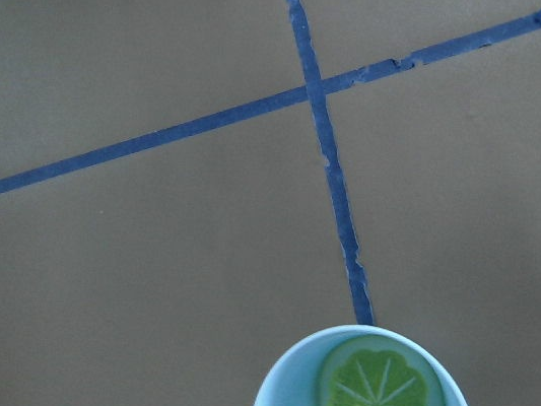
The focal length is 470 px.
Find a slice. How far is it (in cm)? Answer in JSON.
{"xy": [381, 390], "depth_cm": 22.3}
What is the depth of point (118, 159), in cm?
30.0
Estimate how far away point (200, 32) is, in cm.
30.4
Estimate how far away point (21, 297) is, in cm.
29.7
